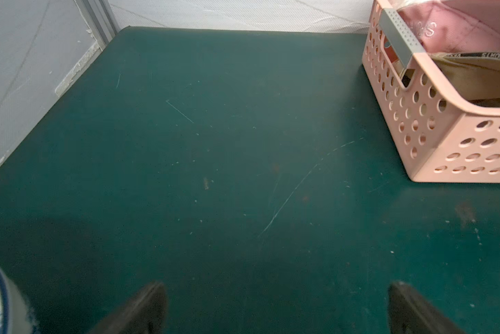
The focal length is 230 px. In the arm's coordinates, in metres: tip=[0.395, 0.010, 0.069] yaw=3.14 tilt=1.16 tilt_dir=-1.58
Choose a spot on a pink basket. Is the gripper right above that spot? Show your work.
Pink basket: pixel (458, 141)
Where the gripper would land: (274, 319)
Gap right in the picture ≈ 0.129 m
Gap up in the picture ≈ 0.091 m
Picture right, in the arm's axes = (cos(yaw), sin(yaw)) = (cos(3.14), sin(3.14)) = (-1.000, 0.002)
Picture up, in the arm's axes = (-sin(yaw), cos(yaw)) = (-0.002, -1.000)
Move = gap right × picture right + gap up × picture up = 0.129 × (-1.000, 0.002) + 0.091 × (-0.002, -1.000) = (-0.129, -0.091) m
New position = tip + move = (0.395, 0.010) + (-0.129, -0.091) = (0.266, -0.081) m
Length of the move = √((-0.129)² + (-0.091)²) = 0.158 m
Lined up (within 0.02 m)? 0.158 ≥ 0.02, so no
